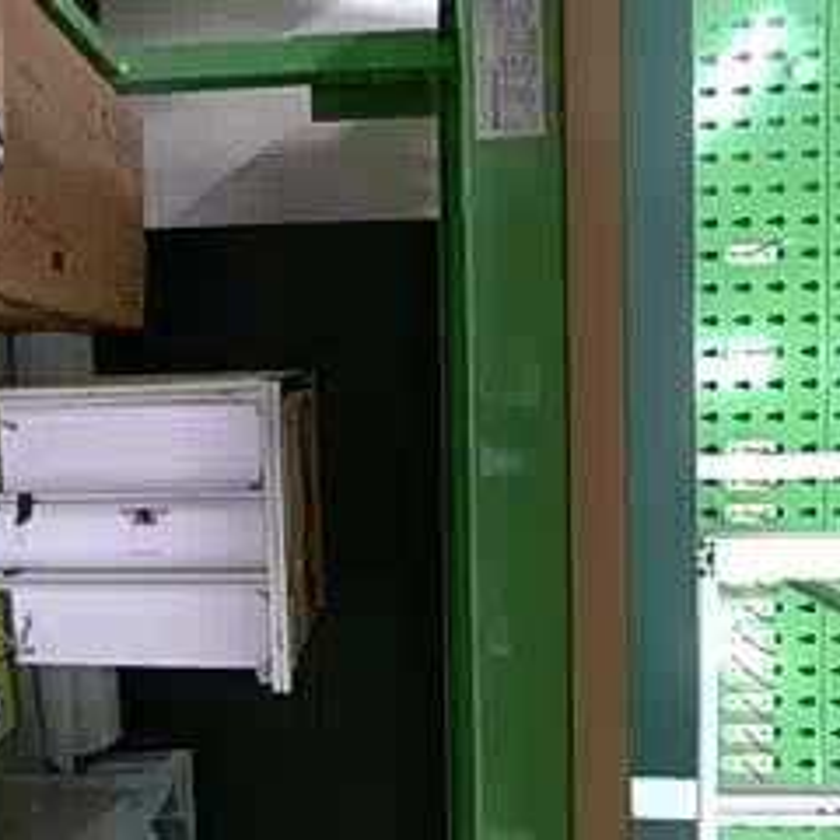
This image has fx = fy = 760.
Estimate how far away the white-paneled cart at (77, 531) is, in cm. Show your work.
Physical size ≈ 32.9 cm
Edge pixels: (77, 390), (77, 663)
Size in the image = 663 - 390 = 273 px
Depth = focal length × physical size / size in the image = 760 × 32.9 / 273 = 91.6 cm
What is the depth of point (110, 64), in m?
1.059
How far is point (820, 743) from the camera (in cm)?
117.8
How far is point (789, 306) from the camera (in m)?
1.150
